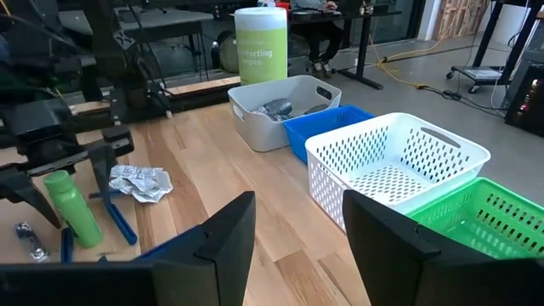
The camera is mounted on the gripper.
1. How far forward is the white perforated basket near 392,157, measured from the fingertips along where the gripper points? Tell me briefly.
0.331 m ahead.
2. Along the approach axis only, how far from the fingertips to the bottle near 65,194? Tell me briefly.
Still 0.164 m.
3. Camera view: the bottle near 65,194 left or right of the gripper? Tell me briefly.
left
